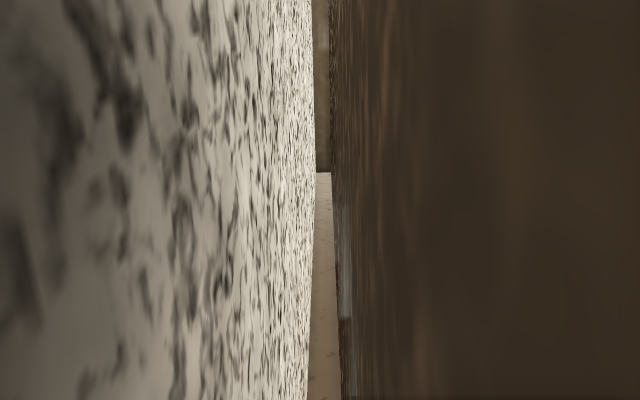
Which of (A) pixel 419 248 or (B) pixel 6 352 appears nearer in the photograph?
(B) pixel 6 352

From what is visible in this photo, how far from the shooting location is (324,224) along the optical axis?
9.293 feet

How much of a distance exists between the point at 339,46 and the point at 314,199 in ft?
6.649

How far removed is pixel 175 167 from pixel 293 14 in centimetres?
111.4

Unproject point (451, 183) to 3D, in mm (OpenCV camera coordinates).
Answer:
(32, -4, 133)

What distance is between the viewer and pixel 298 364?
1.216m

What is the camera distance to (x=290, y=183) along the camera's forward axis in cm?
106.5

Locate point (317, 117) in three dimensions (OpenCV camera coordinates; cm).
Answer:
(-1.6, -53.0, 354.2)

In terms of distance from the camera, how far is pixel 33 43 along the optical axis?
0.133 metres

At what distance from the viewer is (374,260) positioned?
35.8 centimetres

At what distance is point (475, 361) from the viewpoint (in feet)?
0.374

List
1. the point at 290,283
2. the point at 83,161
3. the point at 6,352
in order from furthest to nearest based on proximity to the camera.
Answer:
the point at 290,283
the point at 83,161
the point at 6,352

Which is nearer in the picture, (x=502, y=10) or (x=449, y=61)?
(x=502, y=10)

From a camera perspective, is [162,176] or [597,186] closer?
[597,186]

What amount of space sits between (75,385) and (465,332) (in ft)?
0.347

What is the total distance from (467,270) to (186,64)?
207 millimetres

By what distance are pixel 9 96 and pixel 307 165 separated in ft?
6.315

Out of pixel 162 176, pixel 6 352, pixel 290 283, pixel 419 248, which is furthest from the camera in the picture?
pixel 290 283

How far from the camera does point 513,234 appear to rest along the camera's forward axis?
0.089m

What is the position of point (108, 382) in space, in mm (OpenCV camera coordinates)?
(-67, 58, 174)

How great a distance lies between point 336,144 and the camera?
5.165ft

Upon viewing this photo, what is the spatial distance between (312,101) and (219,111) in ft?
8.963

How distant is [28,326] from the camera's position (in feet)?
0.421
